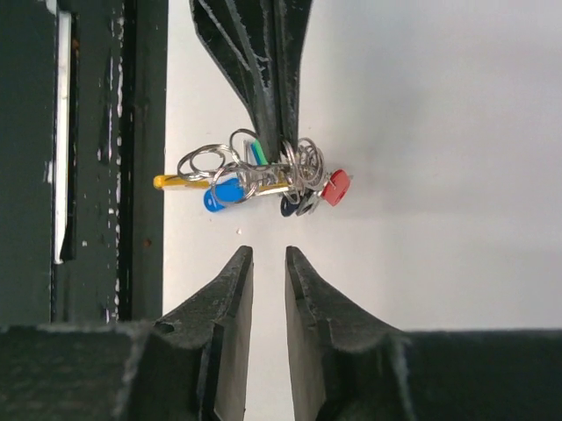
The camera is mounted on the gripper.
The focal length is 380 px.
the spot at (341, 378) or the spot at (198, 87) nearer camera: the spot at (341, 378)
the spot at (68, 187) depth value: 34 cm
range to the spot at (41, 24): 34 cm
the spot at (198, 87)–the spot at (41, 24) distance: 15 cm
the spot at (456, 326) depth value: 36 cm
